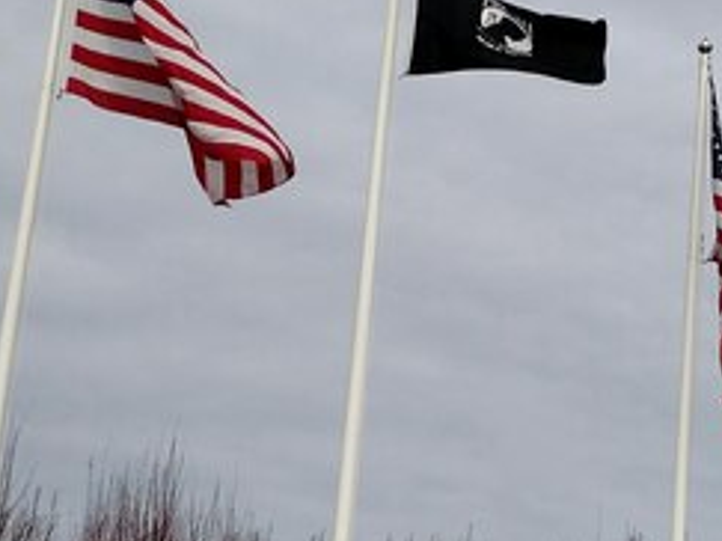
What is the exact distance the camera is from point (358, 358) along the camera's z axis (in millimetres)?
14300

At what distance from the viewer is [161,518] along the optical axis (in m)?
31.4

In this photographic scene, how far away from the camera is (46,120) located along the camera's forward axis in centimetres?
1490

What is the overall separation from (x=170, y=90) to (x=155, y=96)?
0.15 meters

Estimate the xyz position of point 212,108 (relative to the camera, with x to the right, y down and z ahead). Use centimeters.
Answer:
(-103, -112, 1367)

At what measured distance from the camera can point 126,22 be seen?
14421mm

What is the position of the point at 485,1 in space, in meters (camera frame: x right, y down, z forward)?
(0.92, -1.98, 14.49)

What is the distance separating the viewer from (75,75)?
1442 centimetres

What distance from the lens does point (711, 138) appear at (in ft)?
56.5

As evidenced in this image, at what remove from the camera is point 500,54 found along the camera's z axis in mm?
14400

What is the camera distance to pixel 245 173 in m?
13.9

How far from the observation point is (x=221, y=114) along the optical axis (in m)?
13.7

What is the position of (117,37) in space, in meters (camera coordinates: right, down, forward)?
(-1.78, -1.71, 14.47)
